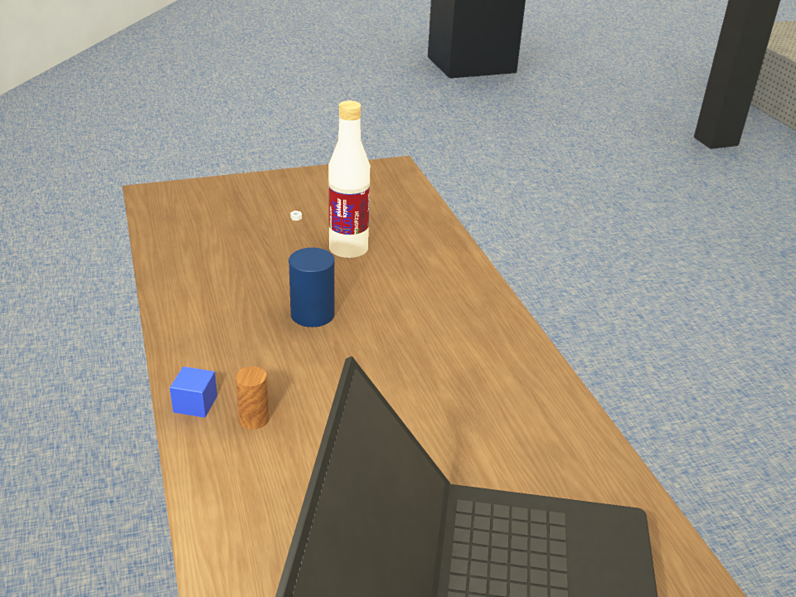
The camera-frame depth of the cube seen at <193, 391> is 0.97 metres.
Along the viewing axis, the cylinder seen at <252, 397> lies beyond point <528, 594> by 0.16 metres.
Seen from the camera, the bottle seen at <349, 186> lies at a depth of 1.23 metres.
